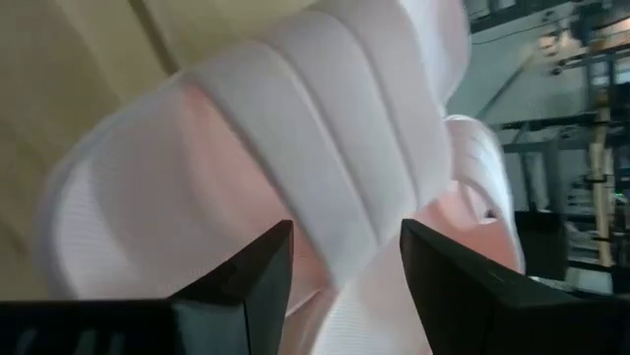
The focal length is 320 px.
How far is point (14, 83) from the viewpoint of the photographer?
0.627 ft

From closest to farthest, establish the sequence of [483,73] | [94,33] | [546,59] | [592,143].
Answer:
[94,33]
[592,143]
[483,73]
[546,59]

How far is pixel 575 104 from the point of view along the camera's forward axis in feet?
10.979

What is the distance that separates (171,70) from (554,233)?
3.372 metres

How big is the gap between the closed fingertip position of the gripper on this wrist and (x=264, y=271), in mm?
46

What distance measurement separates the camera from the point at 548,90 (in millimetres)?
3783

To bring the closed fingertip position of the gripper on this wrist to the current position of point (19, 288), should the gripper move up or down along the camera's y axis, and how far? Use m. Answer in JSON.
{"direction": "down", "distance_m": 0.049}

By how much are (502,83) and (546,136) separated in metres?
0.751

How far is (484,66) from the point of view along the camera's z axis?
3.026 metres

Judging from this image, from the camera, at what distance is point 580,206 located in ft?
9.410

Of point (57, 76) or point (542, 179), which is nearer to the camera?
point (57, 76)

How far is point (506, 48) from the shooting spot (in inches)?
136.18

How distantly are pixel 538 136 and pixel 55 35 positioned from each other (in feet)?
11.928

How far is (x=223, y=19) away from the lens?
0.287 m

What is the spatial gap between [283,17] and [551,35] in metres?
4.611

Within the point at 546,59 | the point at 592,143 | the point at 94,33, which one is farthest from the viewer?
the point at 546,59

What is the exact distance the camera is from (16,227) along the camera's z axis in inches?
7.50

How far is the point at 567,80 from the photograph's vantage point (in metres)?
3.677

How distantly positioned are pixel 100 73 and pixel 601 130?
11.730ft

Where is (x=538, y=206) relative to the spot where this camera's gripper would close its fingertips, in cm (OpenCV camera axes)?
(207.0, 25.7, 289.9)

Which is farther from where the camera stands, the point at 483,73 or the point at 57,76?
the point at 483,73

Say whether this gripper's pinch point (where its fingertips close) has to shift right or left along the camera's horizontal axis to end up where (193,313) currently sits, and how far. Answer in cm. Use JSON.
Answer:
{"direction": "left", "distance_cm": 2.6}

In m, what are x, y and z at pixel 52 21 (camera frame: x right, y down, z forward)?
(-0.174, -0.101, 0.204)

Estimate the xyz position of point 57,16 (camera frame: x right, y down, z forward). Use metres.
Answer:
(-0.172, -0.105, 0.206)

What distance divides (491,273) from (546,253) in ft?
11.189

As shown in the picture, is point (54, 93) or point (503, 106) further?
point (503, 106)

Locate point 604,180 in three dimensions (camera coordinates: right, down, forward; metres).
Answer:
(2.428, 0.028, 2.689)
